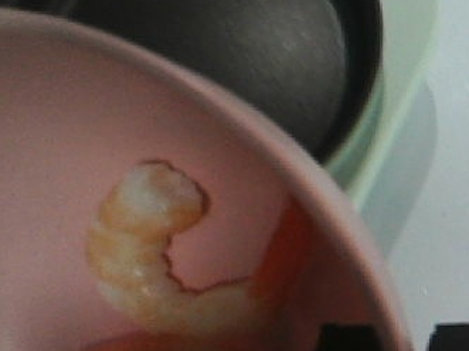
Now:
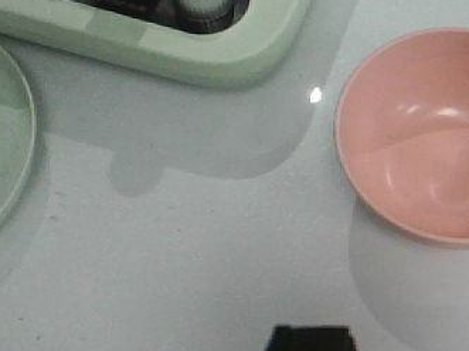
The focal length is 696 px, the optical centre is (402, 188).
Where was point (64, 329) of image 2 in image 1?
out of view
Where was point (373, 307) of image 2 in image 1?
out of view
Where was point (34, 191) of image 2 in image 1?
out of view
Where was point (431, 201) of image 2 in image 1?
out of view
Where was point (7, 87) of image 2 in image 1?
out of view
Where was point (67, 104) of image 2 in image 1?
out of view
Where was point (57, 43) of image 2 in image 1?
out of view
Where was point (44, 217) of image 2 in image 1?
out of view
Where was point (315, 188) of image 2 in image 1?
out of view
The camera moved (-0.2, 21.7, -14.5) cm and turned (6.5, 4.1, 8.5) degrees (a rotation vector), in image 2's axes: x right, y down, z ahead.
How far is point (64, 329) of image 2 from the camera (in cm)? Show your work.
In image 1: out of view, so can't triangulate
Depth ≈ 37.8 cm
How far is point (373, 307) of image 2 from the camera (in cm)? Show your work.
In image 1: out of view, so can't triangulate
Depth ≈ 39.2 cm
